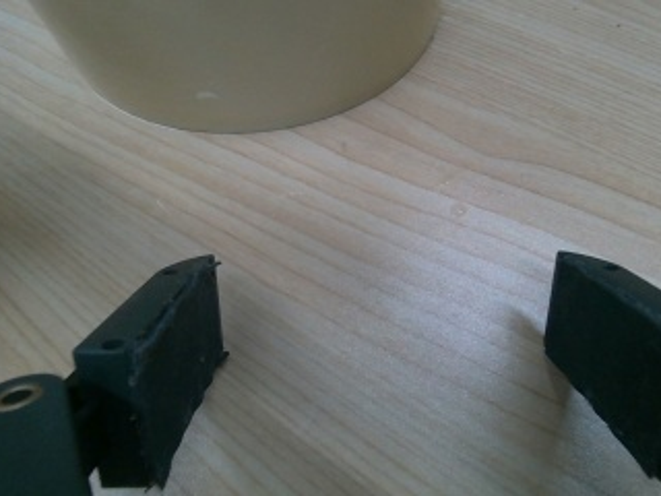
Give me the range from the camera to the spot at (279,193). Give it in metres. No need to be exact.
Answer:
Roughly 0.12m.
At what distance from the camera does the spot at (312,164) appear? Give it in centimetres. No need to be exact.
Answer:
I'd say 13cm.
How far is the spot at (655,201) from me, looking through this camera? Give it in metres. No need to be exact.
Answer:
0.12m, roughly.
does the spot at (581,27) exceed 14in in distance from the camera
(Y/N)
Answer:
N
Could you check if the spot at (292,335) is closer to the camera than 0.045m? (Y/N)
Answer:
N
